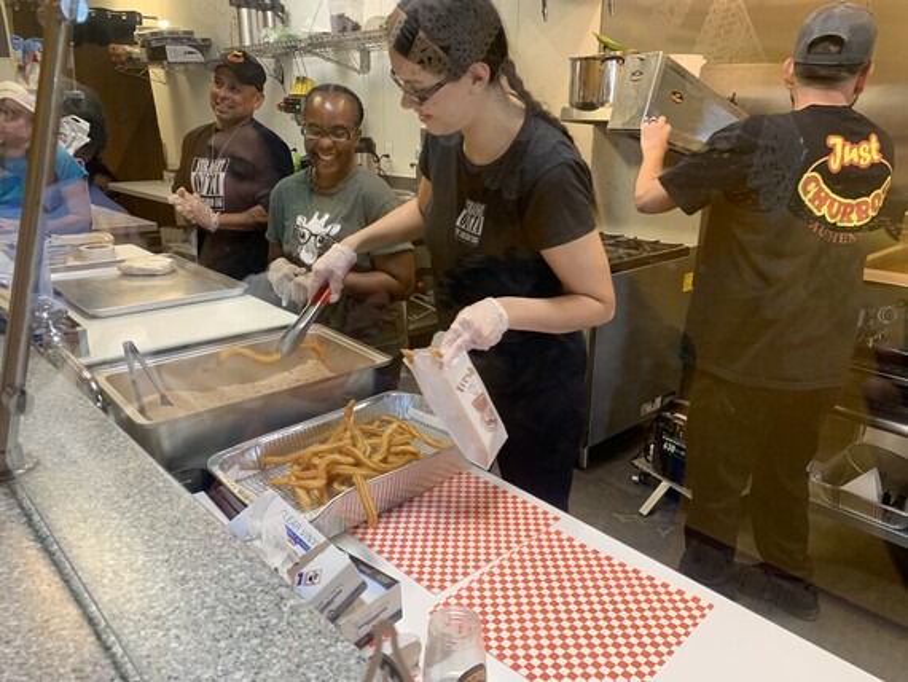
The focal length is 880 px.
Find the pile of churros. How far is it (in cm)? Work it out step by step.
Location: (349, 459)
Endpoints: (271, 485), (451, 443)
Size in pixels = sqrt((451 - 271)^2 + (485 - 443)^2) = 185 px
Real size ≈ 30.7 cm
Depth = focal length * real size / size in pixels = 880 * 30.7 / 185 = 146.0 cm
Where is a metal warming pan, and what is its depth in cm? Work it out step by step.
Location: (233, 411)
Endpoints: (112, 415), (389, 360)
Size in pixels = sqrt((389 - 112)^2 + (415 - 360)^2) = 282 px
Real size ≈ 52.0 cm
Depth = focal length * real size / size in pixels = 880 * 52.0 / 282 = 162.3 cm
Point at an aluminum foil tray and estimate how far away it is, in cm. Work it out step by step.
Location: (346, 501)
Endpoints: (215, 475), (457, 450)
Size in pixels = sqrt((457 - 215)^2 + (475 - 450)^2) = 243 px
Real size ≈ 40.3 cm
Depth = focal length * real size / size in pixels = 880 * 40.3 / 243 = 145.9 cm
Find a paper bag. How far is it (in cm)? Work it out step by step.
Location: (461, 403)
Endpoints: (421, 349), (496, 454)
Size in pixels = sqrt((496 - 421)^2 + (454 - 349)^2) = 129 px
Real size ≈ 20.5 cm
Depth = focal length * real size / size in pixels = 880 * 20.5 / 129 = 139.8 cm
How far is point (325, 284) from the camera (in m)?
1.95
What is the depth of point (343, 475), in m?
1.43
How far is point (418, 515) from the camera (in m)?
1.44
